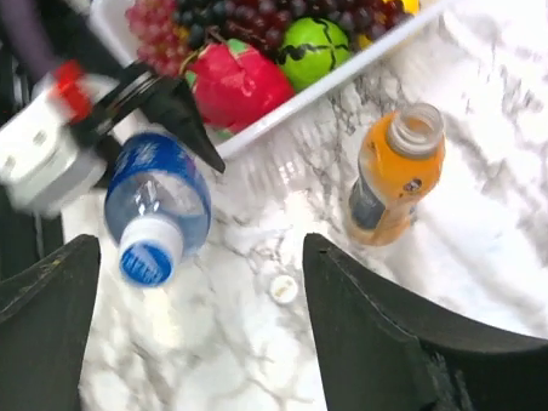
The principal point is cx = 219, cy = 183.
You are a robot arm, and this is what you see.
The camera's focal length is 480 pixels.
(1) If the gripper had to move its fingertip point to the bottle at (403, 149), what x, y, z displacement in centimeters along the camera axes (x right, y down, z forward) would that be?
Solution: (12.8, -4.2, 16.5)
